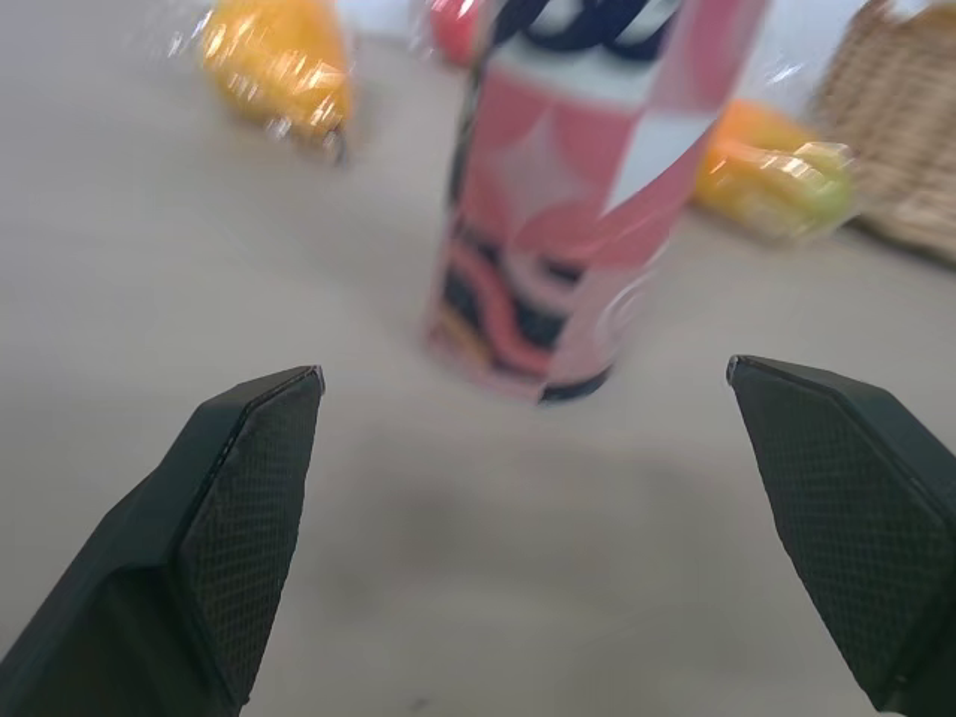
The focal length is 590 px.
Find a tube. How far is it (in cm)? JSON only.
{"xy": [584, 193], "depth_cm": 14.4}
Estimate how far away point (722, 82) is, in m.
0.136
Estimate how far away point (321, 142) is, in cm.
27.9
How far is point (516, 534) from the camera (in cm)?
12.9
